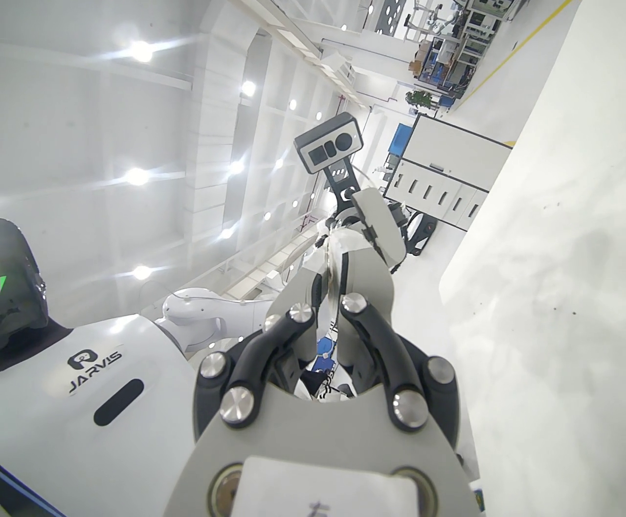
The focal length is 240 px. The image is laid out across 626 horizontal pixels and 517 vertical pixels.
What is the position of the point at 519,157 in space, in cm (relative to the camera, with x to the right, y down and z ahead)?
(37.0, -16.3, 41.1)

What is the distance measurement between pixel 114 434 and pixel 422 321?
2901 mm

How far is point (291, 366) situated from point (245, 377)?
2.3 cm

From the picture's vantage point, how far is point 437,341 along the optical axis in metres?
2.19

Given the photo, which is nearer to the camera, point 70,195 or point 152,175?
point 70,195

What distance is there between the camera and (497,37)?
4.54 meters

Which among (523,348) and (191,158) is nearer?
(523,348)

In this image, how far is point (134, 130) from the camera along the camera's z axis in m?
2.67

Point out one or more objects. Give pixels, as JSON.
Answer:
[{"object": "key", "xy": [332, 275]}]

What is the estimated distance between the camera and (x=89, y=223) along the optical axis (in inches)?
103.39

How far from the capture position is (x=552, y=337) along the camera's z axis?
20.8cm

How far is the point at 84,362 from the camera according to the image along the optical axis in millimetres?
295

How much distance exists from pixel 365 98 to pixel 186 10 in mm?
4866

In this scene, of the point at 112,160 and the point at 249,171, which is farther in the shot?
the point at 249,171

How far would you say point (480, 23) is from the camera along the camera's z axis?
14.618 feet

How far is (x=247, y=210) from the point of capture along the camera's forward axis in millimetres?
5206

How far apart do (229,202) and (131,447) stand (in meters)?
4.88

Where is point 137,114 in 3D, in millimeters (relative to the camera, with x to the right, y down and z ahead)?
(-2153, -1576, 2618)
